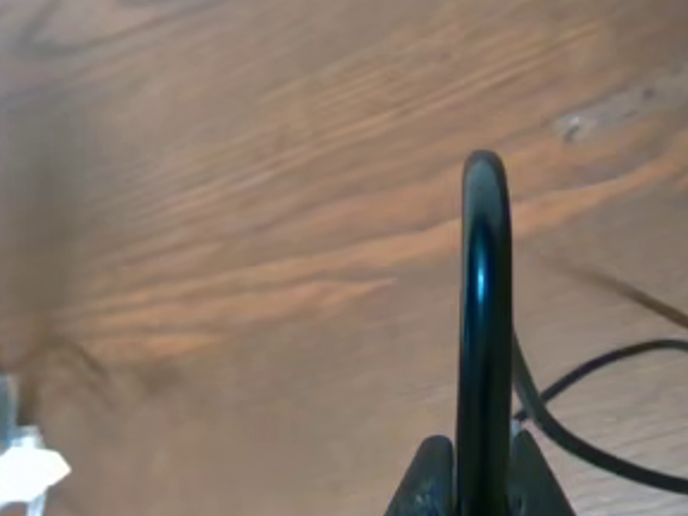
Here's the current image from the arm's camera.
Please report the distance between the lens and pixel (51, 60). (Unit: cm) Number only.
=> 54.7
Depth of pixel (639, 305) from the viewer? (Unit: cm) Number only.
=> 31.2
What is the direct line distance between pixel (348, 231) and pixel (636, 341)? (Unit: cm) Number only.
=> 15.5
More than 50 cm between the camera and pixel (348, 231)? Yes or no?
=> No.
